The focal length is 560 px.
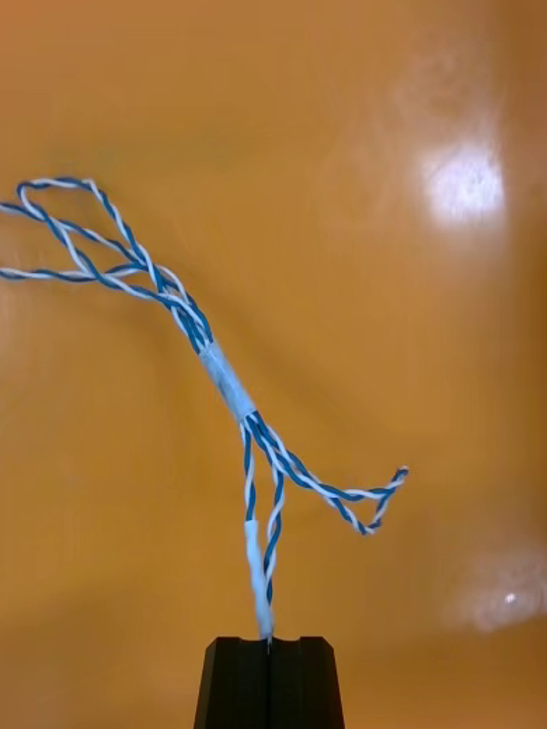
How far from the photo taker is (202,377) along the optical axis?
150mm

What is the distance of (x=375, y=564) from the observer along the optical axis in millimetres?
161

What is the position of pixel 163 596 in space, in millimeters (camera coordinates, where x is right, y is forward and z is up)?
(-31, 155, -66)

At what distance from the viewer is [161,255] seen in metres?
0.15

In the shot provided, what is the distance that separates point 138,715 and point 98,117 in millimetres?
167

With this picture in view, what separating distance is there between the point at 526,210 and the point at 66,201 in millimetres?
125

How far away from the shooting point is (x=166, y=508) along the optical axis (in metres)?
0.15

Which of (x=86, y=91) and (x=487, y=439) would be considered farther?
(x=487, y=439)

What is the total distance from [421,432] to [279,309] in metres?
0.05

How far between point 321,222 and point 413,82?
4.4 cm

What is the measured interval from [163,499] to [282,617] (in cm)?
5.0

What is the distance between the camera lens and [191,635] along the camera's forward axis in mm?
157

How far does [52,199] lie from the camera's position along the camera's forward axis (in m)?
0.14

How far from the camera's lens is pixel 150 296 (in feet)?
0.48

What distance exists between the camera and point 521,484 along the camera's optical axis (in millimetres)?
164

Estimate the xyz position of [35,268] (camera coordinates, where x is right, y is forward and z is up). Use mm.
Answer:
(-61, 143, 25)

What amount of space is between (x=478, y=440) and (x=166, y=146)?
0.12 metres

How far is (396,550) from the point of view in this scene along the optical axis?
16.2 cm

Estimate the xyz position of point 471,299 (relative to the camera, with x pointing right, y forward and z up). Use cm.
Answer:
(5.6, 15.7, 1.8)
